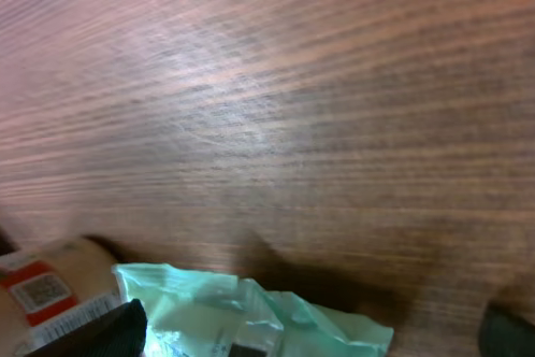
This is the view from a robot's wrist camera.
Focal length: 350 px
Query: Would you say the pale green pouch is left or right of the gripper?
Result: left
